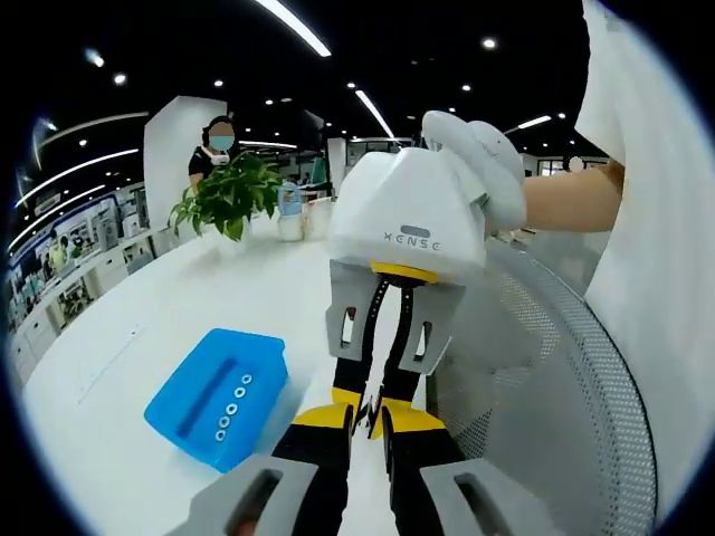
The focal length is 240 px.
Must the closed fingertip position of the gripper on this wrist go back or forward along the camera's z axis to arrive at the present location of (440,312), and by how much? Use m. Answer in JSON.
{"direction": "forward", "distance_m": 0.020}

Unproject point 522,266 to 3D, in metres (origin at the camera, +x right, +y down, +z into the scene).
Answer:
(0.181, -0.028, 0.239)

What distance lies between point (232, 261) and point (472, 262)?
74.0 centimetres

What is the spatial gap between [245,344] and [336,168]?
5950 millimetres

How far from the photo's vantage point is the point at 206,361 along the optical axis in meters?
0.240

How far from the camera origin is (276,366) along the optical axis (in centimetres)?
24.3

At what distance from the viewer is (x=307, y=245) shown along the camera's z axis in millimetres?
746

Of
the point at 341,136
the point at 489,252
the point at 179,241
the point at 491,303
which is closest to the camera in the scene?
the point at 491,303

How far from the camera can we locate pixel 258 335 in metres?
0.265

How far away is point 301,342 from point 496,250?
0.315 m

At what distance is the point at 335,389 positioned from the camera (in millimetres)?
147

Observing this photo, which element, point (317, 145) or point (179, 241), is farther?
point (179, 241)

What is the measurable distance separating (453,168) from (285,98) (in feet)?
14.416

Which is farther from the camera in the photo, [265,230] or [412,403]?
[265,230]

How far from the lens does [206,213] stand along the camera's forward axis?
55.6 cm

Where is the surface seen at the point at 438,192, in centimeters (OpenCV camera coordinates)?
(2.3, -3.3, 7.3)

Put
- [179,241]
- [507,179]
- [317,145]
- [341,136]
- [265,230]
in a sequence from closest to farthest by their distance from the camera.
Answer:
1. [507,179]
2. [265,230]
3. [317,145]
4. [179,241]
5. [341,136]

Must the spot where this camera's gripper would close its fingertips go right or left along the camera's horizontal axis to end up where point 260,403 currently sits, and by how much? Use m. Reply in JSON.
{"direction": "left", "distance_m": 0.117}

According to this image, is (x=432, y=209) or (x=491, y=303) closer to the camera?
(x=432, y=209)

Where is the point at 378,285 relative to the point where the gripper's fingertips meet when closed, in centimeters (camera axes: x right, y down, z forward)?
(0.1, -6.1, 2.1)

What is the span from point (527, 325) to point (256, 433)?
30.3 cm

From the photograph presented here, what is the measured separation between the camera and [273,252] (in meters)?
0.699

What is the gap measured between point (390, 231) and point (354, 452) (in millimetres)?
209

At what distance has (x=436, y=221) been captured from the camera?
0.240ft

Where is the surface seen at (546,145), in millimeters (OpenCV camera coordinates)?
(4078, -3334, 3539)

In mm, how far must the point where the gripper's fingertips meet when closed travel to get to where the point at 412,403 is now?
148

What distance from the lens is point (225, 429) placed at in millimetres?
188
